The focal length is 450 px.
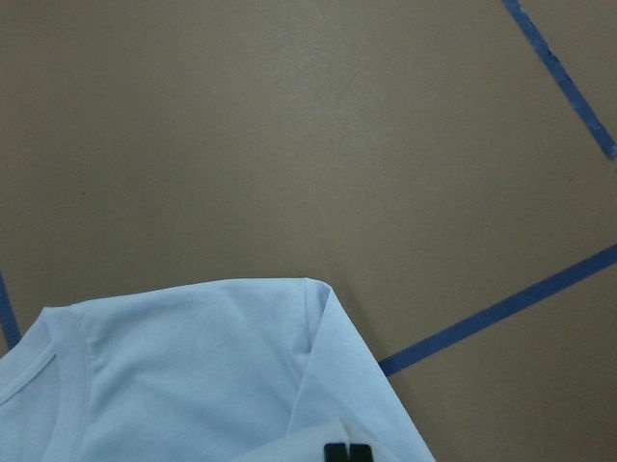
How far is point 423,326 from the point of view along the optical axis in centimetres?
27.0

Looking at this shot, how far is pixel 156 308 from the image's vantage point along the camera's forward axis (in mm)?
282

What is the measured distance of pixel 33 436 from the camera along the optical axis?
269mm

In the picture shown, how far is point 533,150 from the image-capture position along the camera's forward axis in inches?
11.41

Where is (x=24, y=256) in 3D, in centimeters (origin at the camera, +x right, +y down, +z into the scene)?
(-19.0, 1.8, 29.6)

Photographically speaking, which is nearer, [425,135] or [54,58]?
[425,135]

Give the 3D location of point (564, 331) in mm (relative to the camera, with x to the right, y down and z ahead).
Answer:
(151, 61, 264)

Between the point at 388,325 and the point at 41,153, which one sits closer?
the point at 388,325

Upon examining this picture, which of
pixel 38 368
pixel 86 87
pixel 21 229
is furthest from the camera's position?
pixel 86 87

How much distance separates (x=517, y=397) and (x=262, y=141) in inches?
8.82

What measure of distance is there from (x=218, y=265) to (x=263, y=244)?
3.2cm

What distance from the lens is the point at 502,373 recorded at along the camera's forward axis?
261 millimetres

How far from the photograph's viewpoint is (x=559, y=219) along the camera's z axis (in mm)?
279

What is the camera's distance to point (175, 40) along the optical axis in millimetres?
326

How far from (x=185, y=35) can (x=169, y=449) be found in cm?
28.0

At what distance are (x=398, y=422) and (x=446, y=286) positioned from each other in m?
0.085

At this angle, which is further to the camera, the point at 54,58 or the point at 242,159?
the point at 54,58

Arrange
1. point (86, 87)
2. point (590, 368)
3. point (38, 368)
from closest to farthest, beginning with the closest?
point (590, 368) → point (38, 368) → point (86, 87)

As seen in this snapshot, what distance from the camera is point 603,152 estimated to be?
287 millimetres

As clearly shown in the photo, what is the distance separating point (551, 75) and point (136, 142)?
288mm

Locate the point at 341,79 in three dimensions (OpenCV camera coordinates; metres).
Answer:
(0.022, -0.105, 0.310)

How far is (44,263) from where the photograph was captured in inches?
11.59

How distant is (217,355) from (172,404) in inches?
1.53
